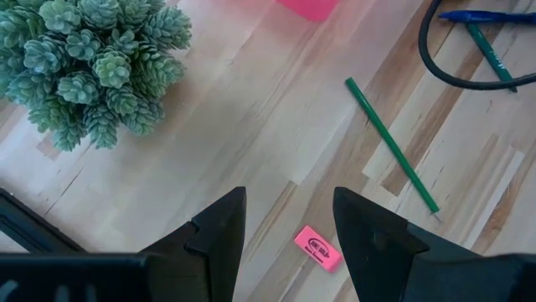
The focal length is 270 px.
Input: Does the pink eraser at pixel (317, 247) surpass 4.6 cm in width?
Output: nope
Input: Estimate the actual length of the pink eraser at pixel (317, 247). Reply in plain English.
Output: I'd say 5.2 cm.
